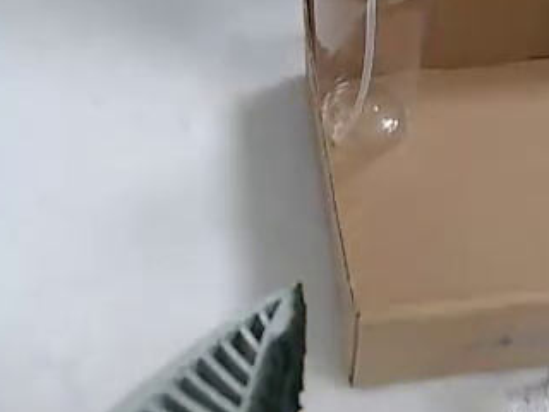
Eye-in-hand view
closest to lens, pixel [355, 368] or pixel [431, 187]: Pixel [355, 368].
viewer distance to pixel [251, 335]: 11.2 centimetres.
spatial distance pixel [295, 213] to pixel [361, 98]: 5.1 centimetres.
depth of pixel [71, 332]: 27.9 centimetres.
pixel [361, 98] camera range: 29.4 centimetres.
